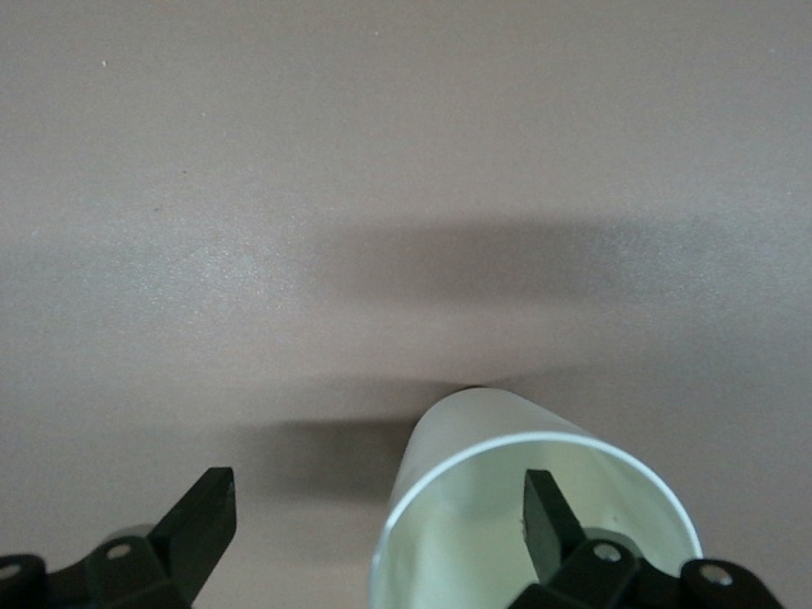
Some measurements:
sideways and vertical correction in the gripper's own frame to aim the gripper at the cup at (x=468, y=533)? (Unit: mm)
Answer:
right: 33 millimeters, down: 29 millimeters
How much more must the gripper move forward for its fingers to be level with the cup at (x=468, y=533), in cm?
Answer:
2.7 centimeters
